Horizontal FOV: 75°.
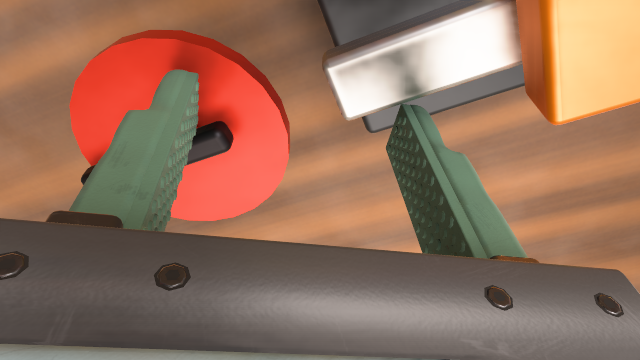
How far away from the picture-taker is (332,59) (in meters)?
0.132

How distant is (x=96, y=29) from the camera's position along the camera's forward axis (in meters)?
0.199

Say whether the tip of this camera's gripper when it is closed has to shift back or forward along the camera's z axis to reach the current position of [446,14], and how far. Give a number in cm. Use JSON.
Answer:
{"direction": "back", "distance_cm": 2.7}

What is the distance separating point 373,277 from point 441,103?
5.64 inches

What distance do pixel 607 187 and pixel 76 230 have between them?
0.282 m

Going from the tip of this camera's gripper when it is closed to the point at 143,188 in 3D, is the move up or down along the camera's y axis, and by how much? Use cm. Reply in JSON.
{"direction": "down", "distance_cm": 2.6}

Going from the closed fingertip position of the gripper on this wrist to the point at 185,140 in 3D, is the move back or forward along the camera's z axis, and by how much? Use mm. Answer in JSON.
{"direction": "back", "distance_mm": 28}

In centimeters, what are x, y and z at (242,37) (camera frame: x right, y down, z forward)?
(-3.7, -6.8, 20.0)

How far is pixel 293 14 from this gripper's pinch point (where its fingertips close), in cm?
6.7

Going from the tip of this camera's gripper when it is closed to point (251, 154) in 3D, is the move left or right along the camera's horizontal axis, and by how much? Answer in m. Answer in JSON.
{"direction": "left", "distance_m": 0.019}

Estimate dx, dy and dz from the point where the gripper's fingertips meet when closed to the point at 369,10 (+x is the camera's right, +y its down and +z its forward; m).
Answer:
(0.027, -0.043, 0.016)

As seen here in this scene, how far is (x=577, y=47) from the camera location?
10.1 centimetres

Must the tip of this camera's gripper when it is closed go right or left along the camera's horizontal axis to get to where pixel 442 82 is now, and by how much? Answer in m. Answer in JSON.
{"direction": "right", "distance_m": 0.047}

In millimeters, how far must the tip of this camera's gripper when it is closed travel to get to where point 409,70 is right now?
42

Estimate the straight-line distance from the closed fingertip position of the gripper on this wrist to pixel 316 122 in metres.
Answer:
0.078

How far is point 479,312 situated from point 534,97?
0.082m

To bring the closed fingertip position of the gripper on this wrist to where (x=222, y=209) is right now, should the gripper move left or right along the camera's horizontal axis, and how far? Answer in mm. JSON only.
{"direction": "left", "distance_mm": 34}

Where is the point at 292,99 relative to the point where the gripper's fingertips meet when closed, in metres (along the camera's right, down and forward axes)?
(-0.007, -0.018, 0.069)

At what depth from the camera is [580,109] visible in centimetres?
11.2

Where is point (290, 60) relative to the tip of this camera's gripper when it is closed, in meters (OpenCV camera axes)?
(-0.007, -0.035, 0.055)
